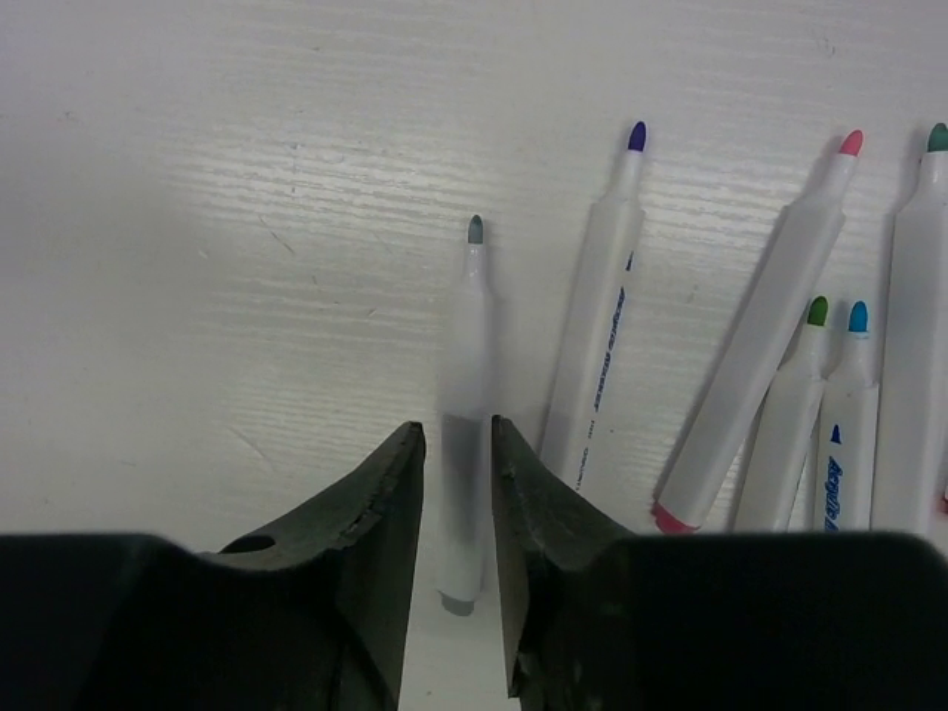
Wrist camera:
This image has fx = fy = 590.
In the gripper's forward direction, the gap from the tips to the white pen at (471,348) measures 1.0 inches.
